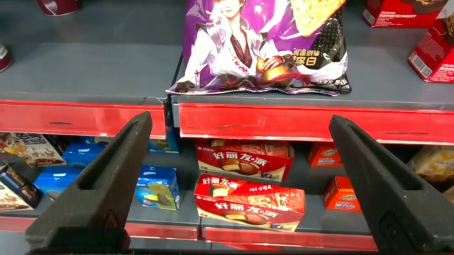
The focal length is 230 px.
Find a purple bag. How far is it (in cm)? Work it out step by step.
Location: (264, 45)
Opposite edges: (184, 47), (345, 47)
Size in the image = 345 - 184 = 161 px
Real size: about 15.5 cm
Depth = focal length * real size / size in the image = 230 * 15.5 / 161 = 22.1 cm
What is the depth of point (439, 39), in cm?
24.9
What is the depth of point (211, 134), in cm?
25.2
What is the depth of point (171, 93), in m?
0.24
